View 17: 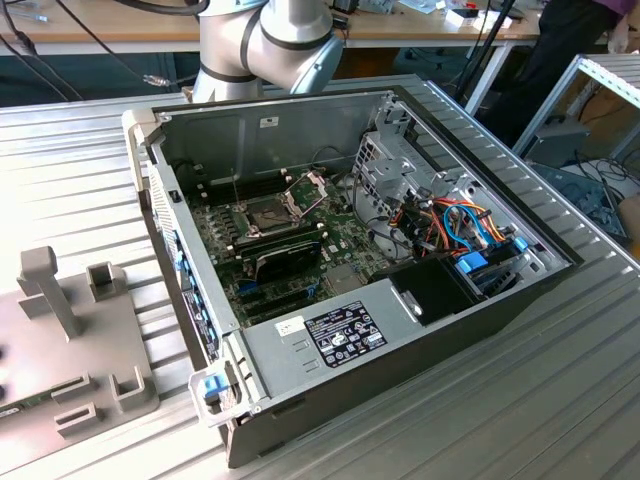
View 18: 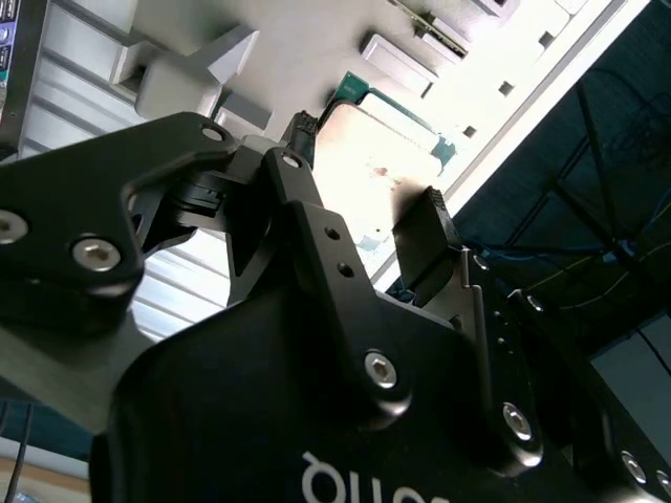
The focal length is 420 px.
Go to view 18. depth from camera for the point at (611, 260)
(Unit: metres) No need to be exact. 0.99
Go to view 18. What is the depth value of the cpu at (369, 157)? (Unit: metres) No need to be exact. 0.14
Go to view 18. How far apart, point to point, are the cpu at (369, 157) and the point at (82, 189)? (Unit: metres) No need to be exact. 0.09
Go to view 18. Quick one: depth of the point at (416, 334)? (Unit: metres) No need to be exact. 0.09
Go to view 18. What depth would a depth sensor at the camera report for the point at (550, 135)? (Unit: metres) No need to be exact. 1.17
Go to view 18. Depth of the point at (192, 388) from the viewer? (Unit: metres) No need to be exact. 0.06
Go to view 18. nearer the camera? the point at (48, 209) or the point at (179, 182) point at (48, 209)
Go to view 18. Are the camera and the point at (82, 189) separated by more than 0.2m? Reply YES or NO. NO.
